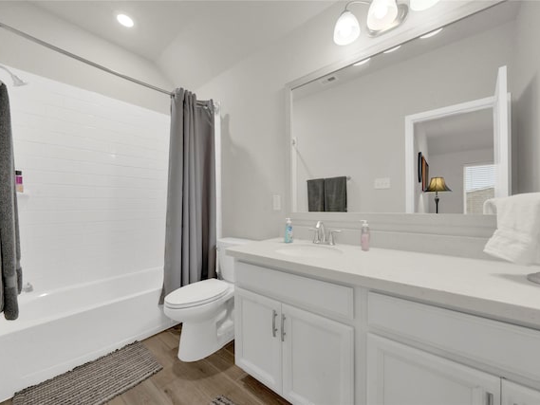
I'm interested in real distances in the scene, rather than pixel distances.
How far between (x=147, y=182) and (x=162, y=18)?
1.53 metres

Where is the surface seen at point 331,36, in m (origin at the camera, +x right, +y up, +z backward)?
(0.42, 1.12, -1.51)

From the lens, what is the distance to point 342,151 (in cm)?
148

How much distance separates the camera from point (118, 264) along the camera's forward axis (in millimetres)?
2285

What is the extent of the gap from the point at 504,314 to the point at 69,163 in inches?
112

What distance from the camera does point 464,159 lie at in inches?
41.9

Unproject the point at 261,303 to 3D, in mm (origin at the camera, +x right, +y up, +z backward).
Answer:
(-42, -531, -1200)

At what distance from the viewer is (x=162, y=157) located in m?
2.63

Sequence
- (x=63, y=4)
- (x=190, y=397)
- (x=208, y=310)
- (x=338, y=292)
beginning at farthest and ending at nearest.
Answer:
(x=63, y=4), (x=208, y=310), (x=190, y=397), (x=338, y=292)

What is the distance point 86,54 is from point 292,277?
2.72 meters

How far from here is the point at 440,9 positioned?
3.63 feet

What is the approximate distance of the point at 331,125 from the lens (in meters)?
1.52

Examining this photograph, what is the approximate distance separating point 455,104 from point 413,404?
1.29 m

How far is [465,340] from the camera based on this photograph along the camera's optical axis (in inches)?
25.7

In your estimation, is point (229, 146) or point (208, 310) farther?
point (229, 146)

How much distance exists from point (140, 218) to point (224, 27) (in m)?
1.98

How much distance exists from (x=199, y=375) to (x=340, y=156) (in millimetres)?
1666

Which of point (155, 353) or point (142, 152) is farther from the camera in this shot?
point (142, 152)

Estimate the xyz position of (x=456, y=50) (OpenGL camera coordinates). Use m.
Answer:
(0.92, 0.75, -1.08)

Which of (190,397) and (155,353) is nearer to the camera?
(190,397)

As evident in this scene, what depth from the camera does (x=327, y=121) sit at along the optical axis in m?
1.54

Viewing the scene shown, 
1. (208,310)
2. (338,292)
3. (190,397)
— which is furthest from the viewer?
(208,310)

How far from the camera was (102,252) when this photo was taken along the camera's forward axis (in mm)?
2198
